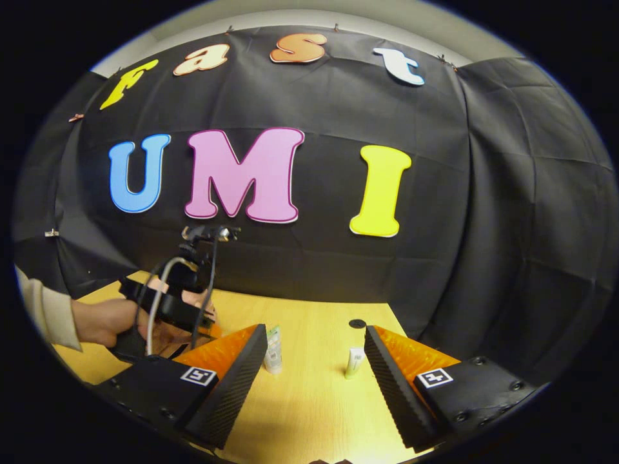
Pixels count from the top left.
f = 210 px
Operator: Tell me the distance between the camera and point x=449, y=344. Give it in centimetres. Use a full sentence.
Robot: By my estimate, point x=449, y=344 is 54.7 cm from the camera.
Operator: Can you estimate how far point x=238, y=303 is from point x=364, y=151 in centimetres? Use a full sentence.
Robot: Going straight from point x=364, y=151 to point x=238, y=303 covers 68.6 cm.
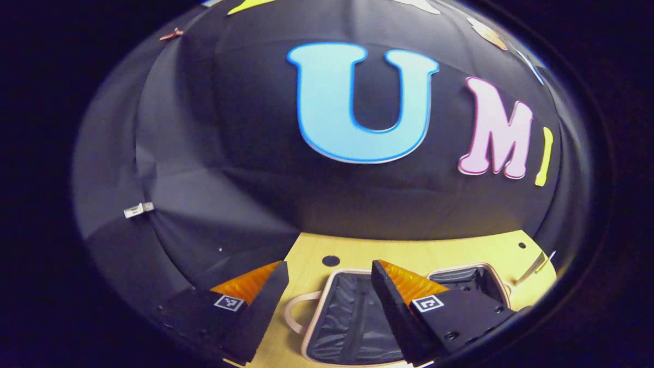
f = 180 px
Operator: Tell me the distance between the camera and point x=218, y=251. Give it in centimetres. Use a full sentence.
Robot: By my estimate, point x=218, y=251 is 38.8 cm from the camera.
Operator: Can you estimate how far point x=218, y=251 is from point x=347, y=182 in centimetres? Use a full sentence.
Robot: Going straight from point x=347, y=182 to point x=218, y=251 covers 42.3 cm.
